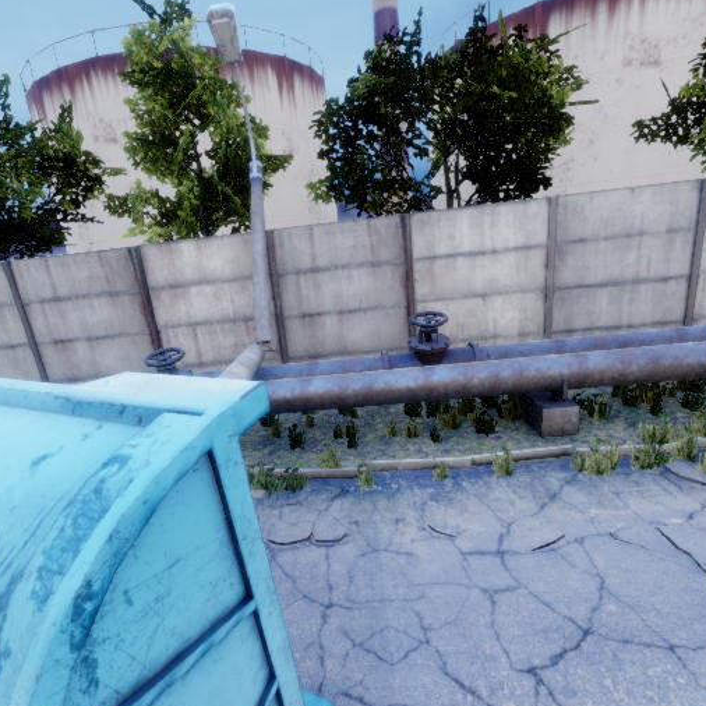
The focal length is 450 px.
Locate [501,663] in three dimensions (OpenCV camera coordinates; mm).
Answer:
(1229, 2597, 3735)

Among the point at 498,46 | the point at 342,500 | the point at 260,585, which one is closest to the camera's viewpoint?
the point at 260,585

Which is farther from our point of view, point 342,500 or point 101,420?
point 342,500

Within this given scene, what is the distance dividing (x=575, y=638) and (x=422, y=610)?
131 cm

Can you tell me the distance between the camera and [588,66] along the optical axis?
217 feet

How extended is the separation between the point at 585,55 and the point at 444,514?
80258 mm

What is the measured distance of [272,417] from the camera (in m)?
8.70

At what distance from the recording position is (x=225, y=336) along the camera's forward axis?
10.0 metres

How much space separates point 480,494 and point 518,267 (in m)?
5.49

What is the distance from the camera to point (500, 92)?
11.9 metres

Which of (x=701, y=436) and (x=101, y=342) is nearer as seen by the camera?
(x=701, y=436)

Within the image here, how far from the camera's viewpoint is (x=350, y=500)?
614cm

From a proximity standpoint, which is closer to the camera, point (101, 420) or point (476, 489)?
point (101, 420)

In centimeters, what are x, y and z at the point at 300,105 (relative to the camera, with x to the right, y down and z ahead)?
(-912, -4177, 7677)

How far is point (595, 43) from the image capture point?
6523 cm

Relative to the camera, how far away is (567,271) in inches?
387

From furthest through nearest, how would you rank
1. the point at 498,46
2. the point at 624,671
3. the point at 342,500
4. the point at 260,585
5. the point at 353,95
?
1. the point at 353,95
2. the point at 498,46
3. the point at 342,500
4. the point at 624,671
5. the point at 260,585

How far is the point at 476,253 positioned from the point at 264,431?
18.7 ft

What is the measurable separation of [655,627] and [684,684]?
0.52 meters

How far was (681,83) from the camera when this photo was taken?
65058 mm

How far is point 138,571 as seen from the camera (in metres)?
1.68

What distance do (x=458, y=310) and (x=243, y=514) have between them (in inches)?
332

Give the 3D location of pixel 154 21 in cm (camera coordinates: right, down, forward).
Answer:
(-566, -935, 1260)
